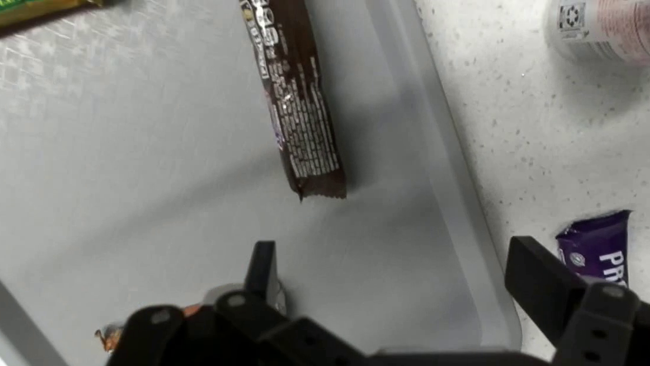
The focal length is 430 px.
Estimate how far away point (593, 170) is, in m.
0.27
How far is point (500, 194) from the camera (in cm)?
27.4
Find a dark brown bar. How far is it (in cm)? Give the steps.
Pixel: (308, 112)
Opposite edges: (267, 105), (323, 90)
Apparent size = √((323 − 267)² + (105 − 90)²) = 58 px
True size ≈ 2.9 cm
Distance = focal length × true size / apparent size = 430 × 2.9 / 58 = 21.5 cm
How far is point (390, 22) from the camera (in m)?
0.22
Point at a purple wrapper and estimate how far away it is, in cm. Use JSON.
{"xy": [598, 249], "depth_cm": 27.1}
